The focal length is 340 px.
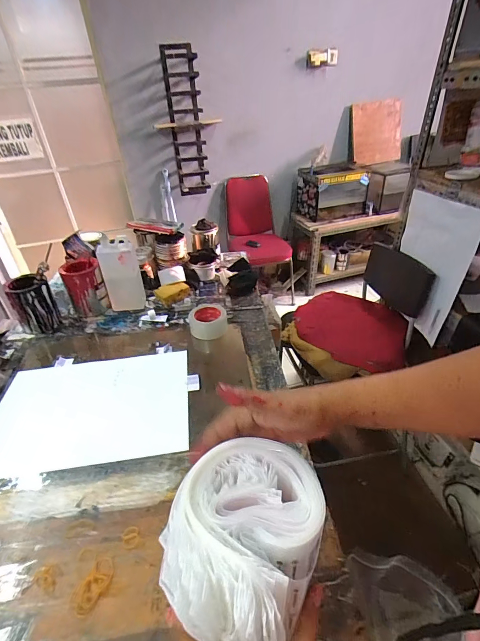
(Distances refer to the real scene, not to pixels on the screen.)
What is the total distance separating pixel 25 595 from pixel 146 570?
16.8 centimetres

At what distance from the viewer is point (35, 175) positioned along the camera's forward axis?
7.602 feet

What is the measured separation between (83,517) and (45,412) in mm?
303

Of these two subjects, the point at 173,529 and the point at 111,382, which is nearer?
the point at 173,529

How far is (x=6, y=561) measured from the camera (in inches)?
19.86

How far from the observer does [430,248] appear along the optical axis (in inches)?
39.71

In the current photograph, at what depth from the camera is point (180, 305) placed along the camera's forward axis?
1059 mm

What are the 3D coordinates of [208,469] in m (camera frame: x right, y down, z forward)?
(-0.031, 0.148, 0.335)

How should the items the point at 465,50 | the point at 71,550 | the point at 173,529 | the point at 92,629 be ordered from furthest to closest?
the point at 465,50 > the point at 71,550 > the point at 92,629 > the point at 173,529

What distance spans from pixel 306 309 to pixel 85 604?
44.43 inches

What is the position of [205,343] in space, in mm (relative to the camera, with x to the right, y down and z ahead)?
(-96, 65, 940)

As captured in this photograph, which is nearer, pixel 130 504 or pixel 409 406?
pixel 409 406

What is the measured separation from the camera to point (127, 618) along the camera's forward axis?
439mm

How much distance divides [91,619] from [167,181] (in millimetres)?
2380

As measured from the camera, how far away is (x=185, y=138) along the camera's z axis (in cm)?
218.8

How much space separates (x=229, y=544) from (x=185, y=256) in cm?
100.0

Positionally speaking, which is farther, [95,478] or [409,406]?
[95,478]

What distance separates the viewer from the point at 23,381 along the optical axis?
2.688ft

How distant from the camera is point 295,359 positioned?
120.6cm

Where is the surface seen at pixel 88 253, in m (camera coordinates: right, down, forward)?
(-0.500, -0.222, 1.110)

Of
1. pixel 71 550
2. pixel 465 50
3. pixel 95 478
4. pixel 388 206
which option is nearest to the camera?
pixel 71 550

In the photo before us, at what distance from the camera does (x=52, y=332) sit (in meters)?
0.996

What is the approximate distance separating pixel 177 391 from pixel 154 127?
78.47 inches
